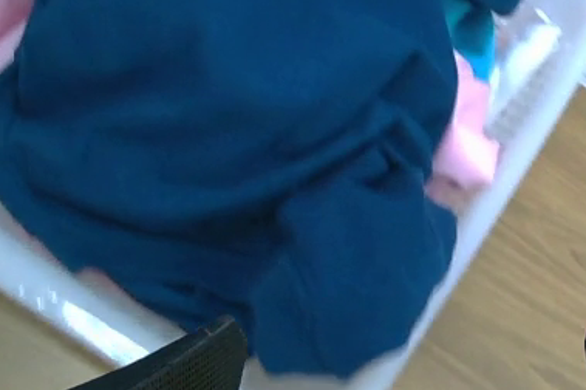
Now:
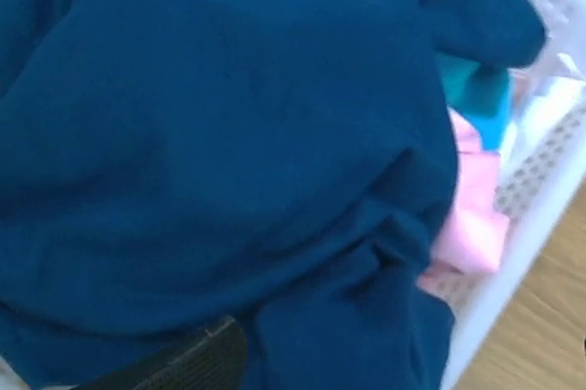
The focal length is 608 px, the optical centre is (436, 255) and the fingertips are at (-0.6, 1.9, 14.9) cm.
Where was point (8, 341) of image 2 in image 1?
[48, 230]
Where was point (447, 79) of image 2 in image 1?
[445, 8]
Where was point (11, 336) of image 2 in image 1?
[51, 226]
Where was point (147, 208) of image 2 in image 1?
[183, 99]
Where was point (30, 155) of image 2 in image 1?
[72, 52]
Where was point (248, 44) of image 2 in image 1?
out of view
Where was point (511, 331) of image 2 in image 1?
[498, 270]
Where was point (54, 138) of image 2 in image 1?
[97, 35]
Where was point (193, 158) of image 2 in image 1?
[227, 53]
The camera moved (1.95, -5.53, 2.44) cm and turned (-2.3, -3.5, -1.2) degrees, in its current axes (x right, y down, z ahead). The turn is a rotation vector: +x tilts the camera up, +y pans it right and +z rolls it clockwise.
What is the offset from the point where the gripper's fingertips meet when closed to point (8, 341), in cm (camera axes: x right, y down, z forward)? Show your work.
Match in image 1: (48, 230)
Lens distortion: small
Without the rotation = (48, 230) rotated by (2.3, 3.5, 1.2) degrees = (98, 199)
Parallax in y = 199 − 341 = -142 px
Pixels from centre = 199 − 255 = -56 px
Depth = (focal length × move down − pixels from centre × move ahead) ÷ parallax = (608 × (-5.53) − (-56) × 2.44) ÷ (-142) = (-3362.24 − (-136.64)) ÷ (-142) = -3225.6 ÷ (-142) = 22.7 cm
Right of the camera ≈ -16.2 cm
Down from the camera ≈ 3.3 cm
Offset = (right, down, depth) − fingertips = (-16.2, 3.3, 22.7) − (-0.6, 1.9, 14.9) = (-15.6, 1.4, 7.8) cm
Between the fingers? no
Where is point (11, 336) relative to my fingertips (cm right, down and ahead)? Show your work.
Match in image 1: (51, 226)
Lens distortion: small
Without the rotation = (51, 226) rotated by (2.3, 3.5, 1.2) degrees = (101, 196)
Parallax in y = 196 − 336 = -140 px
Pixels from centre = 196 − 255 = -59 px
Depth = (focal length × move down − pixels from centre × move ahead) ÷ parallax = (608 × (-5.53) − (-59) × 2.44) ÷ (-140) = (-3362.24 − (-143.96)) ÷ (-140) = -3218.28 ÷ (-140) = 23.0 cm
Right of the camera ≈ -16.3 cm
Down from the camera ≈ 3.1 cm
Offset = (right, down, depth) − fingertips = (-16.3, 3.1, 23.0) − (-0.6, 1.9, 14.9) = (-15.7, 1.2, 8.1) cm
Between the fingers? no
